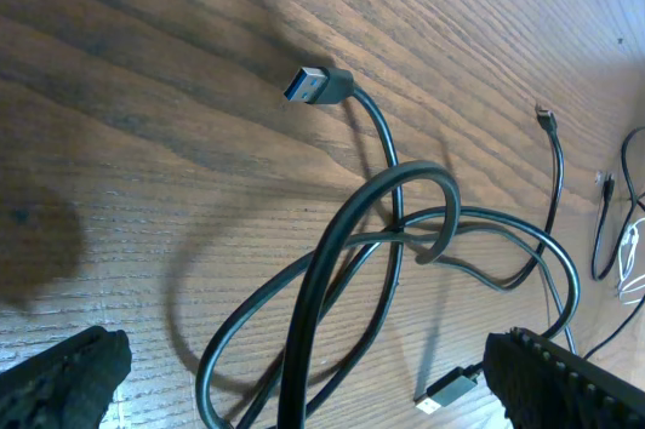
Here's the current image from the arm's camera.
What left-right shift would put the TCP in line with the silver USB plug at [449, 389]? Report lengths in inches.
3.3 inches right.
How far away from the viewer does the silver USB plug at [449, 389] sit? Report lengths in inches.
9.3 inches.
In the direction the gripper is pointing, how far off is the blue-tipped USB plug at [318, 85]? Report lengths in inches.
3.3 inches.
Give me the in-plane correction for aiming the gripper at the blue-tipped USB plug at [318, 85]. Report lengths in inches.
0.2 inches right; 1.9 inches up.
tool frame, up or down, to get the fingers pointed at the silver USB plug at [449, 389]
Down.
